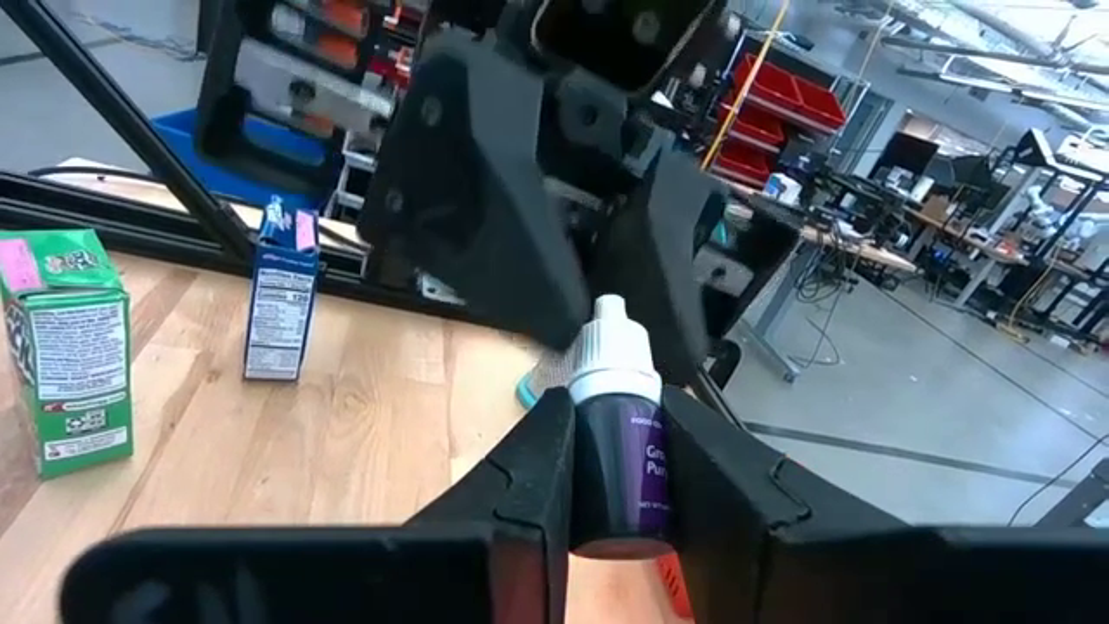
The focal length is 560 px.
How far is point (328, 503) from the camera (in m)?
0.364
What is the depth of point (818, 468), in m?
2.302
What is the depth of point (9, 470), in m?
0.310
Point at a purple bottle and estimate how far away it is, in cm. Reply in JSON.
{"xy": [619, 455], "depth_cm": 9.5}
